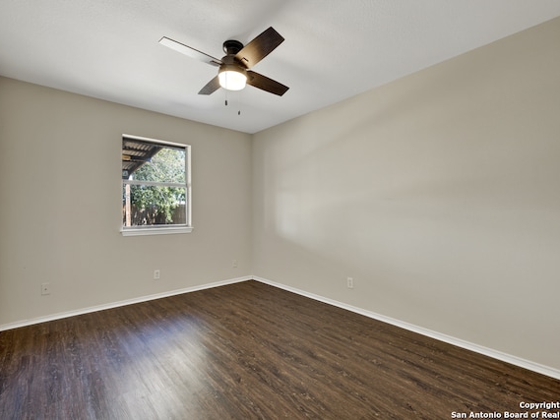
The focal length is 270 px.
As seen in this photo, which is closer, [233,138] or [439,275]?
[439,275]

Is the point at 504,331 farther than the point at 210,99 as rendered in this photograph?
No

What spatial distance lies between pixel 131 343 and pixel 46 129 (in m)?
2.45

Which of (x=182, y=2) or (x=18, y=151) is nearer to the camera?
(x=182, y=2)

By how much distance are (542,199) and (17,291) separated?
4791 mm

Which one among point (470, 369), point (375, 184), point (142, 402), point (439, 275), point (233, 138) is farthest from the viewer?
point (233, 138)

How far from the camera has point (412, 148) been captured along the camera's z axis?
280 cm

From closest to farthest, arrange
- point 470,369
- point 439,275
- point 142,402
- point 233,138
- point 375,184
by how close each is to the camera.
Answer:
point 142,402 → point 470,369 → point 439,275 → point 375,184 → point 233,138

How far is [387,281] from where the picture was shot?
2983 mm

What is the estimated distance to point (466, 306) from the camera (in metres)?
2.46

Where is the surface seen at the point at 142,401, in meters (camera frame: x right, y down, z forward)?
(-0.88, 1.22, 1.67)

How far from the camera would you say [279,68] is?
2599 mm

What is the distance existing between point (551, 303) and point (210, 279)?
3.79 m

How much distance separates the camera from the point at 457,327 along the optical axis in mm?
2497

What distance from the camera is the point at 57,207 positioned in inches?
114

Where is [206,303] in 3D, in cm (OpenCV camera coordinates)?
(-96, 121, 345)

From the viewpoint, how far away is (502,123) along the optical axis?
2.27 m

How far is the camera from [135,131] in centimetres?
347

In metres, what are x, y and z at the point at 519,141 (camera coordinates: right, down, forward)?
(1.87, -0.54, 2.20)

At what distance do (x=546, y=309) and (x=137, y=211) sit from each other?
4242 millimetres

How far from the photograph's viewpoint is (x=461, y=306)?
248 cm

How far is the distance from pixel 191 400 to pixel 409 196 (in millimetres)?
2596

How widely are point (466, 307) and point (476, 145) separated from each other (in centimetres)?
142
